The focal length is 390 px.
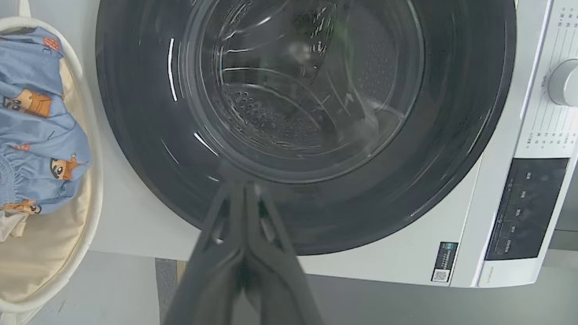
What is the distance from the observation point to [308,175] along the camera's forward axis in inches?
20.88

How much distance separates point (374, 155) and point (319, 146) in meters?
0.073

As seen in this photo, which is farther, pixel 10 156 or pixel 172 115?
pixel 172 115

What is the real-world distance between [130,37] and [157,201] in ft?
0.770

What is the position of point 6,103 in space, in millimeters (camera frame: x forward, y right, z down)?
(347, -275, -58)

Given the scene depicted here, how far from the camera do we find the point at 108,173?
1.792 feet

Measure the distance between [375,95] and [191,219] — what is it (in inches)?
11.75

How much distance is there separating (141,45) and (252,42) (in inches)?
5.76

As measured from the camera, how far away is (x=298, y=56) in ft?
1.701

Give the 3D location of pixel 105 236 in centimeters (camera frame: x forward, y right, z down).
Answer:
(58.4, -28.7, 11.8)

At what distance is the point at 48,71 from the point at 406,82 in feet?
1.353

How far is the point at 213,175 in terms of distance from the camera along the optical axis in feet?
1.719

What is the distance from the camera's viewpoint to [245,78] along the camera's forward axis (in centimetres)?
52.6

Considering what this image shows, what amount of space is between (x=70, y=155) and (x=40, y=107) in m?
0.064

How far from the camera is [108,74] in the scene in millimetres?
464

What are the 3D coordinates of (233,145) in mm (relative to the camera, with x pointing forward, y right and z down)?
(533, -76, -23)

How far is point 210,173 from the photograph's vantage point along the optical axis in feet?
1.720

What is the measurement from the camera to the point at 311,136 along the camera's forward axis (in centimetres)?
53.4

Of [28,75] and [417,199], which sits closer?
[28,75]

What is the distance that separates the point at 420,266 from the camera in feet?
1.844

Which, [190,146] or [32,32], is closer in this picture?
[32,32]
